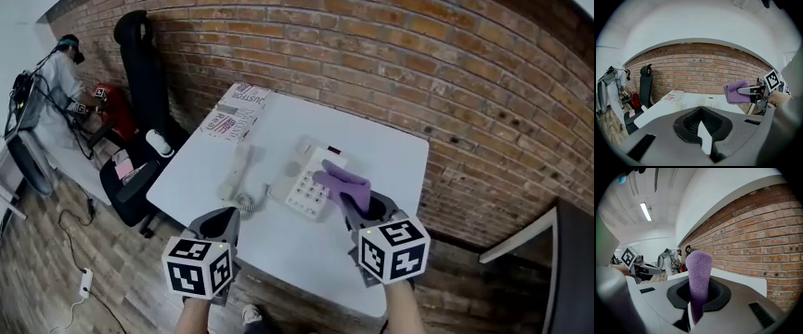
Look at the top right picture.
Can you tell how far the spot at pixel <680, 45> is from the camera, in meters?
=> 0.564 m.
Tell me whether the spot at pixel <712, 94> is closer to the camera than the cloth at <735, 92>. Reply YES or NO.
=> NO
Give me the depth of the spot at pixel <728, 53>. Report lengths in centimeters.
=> Estimated at 56.9 cm.
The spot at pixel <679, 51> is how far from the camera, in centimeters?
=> Estimated at 58.0 cm.
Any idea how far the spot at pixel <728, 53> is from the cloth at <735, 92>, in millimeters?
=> That's roughly 635 mm.
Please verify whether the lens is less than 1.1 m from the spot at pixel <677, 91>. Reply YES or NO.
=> YES
